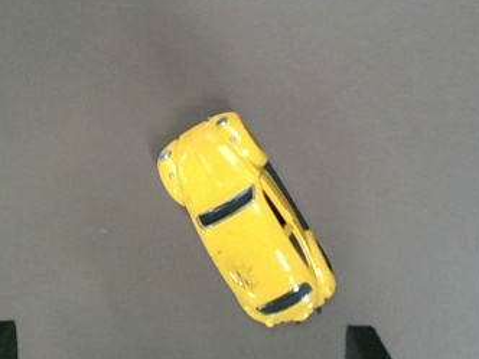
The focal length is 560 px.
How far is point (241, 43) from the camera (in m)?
0.265
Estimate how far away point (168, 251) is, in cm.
28.4
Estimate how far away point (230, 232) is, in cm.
24.3
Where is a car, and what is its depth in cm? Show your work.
Position in the image: (245, 237)
Opposite edges: (189, 129), (308, 316)
Size in the image = √((308 - 189)² + (316 - 129)²) = 222 px
Real size ≈ 10.1 cm
Distance = focal length × real size / size in the image = 560 × 10.1 / 222 = 25.5 cm
